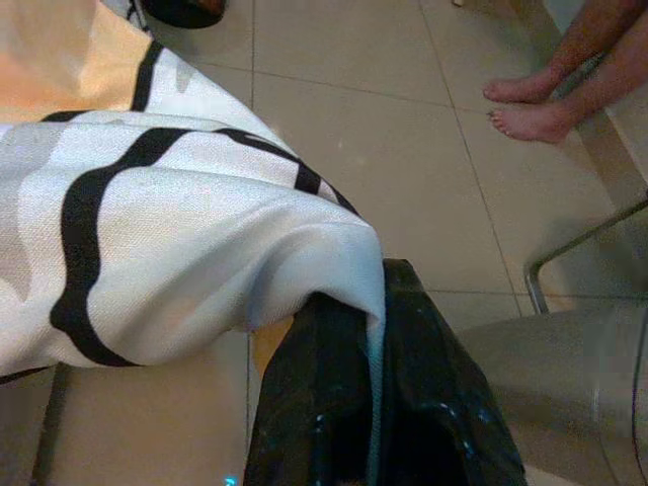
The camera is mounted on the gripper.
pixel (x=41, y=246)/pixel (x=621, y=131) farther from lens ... pixel (x=621, y=131)
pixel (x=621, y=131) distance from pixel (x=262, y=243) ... 1353 millimetres
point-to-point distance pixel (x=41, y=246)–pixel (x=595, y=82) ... 1181 millimetres
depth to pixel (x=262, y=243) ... 78 millimetres
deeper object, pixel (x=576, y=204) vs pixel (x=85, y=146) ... pixel (x=576, y=204)
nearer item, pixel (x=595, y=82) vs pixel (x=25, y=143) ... pixel (x=25, y=143)
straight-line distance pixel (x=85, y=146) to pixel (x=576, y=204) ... 1151 millimetres
